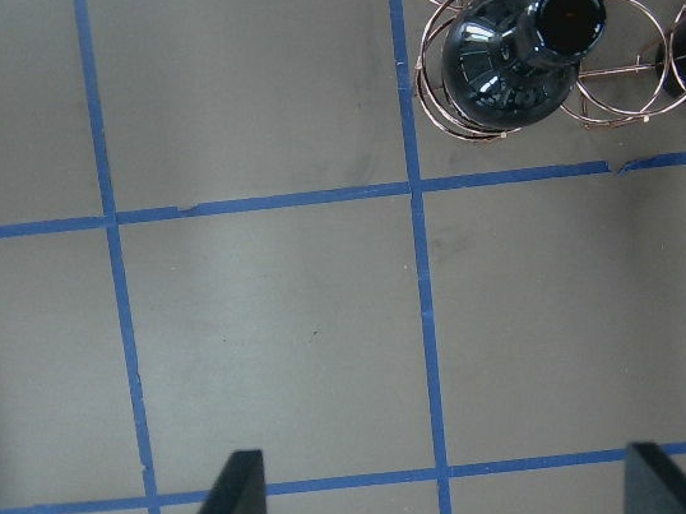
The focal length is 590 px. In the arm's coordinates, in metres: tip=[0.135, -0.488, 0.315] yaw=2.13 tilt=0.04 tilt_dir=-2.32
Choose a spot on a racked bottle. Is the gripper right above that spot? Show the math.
Racked bottle: pixel (510, 55)
Where the gripper would land: (418, 293)
Error right in the image ≈ 0.042 m
Error up in the image ≈ 0.139 m
Image right, in the arm's axes = (cos(yaw), sin(yaw)) = (cos(2.13), sin(2.13)) = (-0.531, 0.848)
Image up, in the arm's axes = (-sin(yaw), cos(yaw)) = (-0.848, -0.531)
Move = error right × image right + error up × image up = 0.042 × (-0.531, 0.848) + 0.139 × (-0.848, -0.531) = (-0.140, -0.038) m
Target = tip + move = (0.135, -0.488) + (-0.140, -0.038) = (-0.005, -0.526) m
Length of the move = √((-0.140)² + (-0.038)²) = 0.145 m
Lined up (within 0.02 m)? 0.145 ≥ 0.02, so no
